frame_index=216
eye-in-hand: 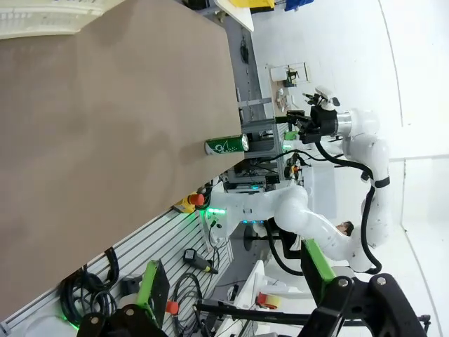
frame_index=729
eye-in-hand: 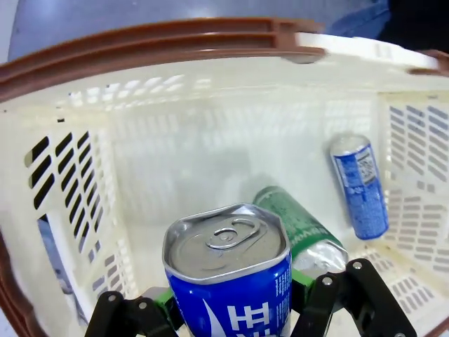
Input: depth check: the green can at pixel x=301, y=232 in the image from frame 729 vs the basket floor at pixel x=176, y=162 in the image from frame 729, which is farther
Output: the basket floor
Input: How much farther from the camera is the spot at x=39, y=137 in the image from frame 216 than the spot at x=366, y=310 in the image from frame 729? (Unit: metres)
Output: 0.22 m
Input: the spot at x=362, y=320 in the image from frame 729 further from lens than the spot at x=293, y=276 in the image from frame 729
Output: no
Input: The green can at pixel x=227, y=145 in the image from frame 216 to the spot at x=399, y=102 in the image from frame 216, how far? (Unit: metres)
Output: 4.02 m
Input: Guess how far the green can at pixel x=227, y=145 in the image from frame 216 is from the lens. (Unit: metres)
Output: 0.74 m
